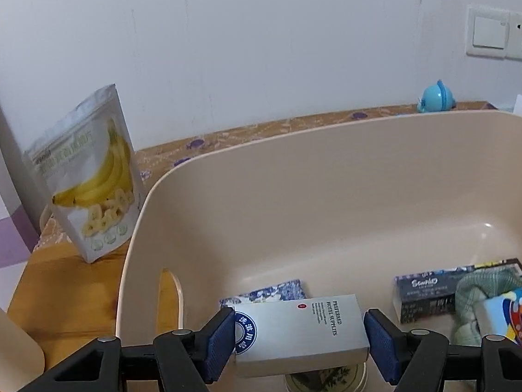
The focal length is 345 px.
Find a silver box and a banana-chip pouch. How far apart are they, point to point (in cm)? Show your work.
Silver box: pixel (303, 328), depth ≈ 14.0 cm
Banana-chip pouch: pixel (90, 180), depth ≈ 28.6 cm
Difference across the image ≈ 22.5 cm
Depth difference = 28.6 - 14.0 = 14.6 cm
Distance = √(difference across the image² + depth difference²) = √(22.5² + 14.6²) = 26.8 cm
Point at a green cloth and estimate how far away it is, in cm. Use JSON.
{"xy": [473, 300], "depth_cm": 20.1}
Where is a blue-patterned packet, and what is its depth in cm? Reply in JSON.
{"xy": [270, 292], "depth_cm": 24.7}
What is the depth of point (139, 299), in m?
0.151
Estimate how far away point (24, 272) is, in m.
0.324
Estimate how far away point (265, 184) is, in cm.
23.7
